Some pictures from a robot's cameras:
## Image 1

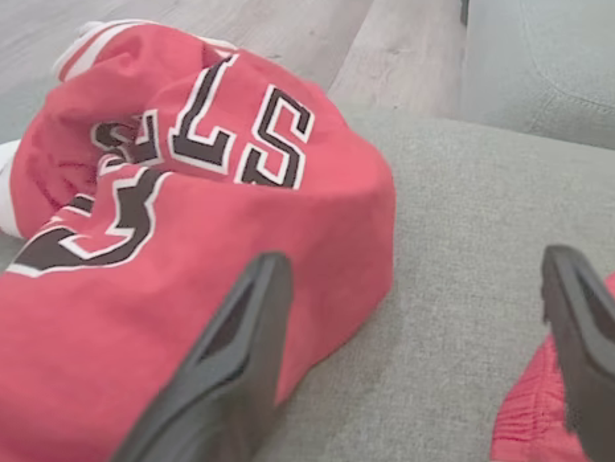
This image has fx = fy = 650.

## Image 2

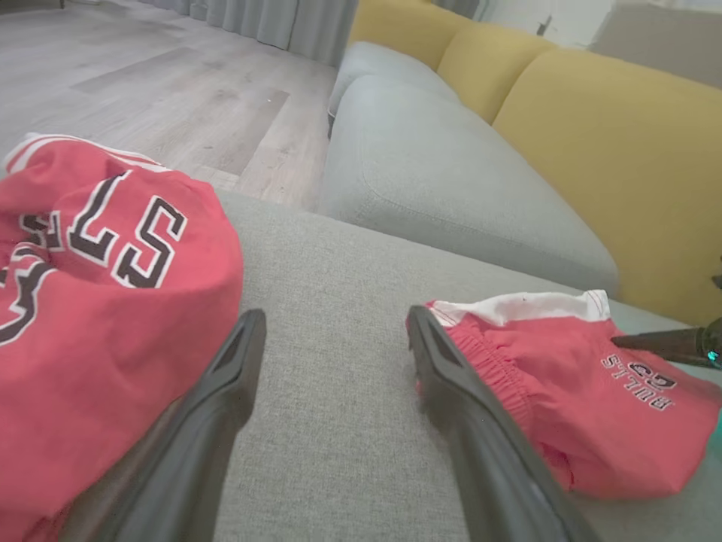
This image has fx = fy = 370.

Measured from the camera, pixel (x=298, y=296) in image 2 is 28.2 cm away.
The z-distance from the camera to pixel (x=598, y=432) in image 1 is 7.7 cm.
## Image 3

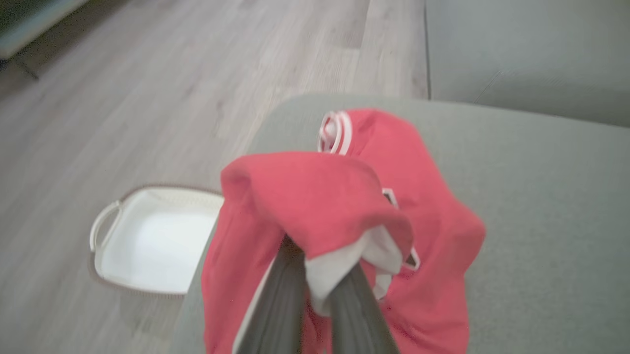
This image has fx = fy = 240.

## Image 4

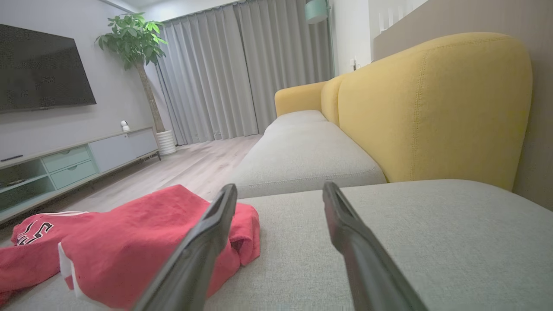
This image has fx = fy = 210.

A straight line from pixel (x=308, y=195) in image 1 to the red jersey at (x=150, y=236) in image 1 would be 5.0 cm long.
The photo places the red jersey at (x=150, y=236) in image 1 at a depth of 20.8 cm.
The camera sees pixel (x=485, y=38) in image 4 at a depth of 47.1 cm.
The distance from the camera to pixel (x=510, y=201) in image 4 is 35.0 cm.
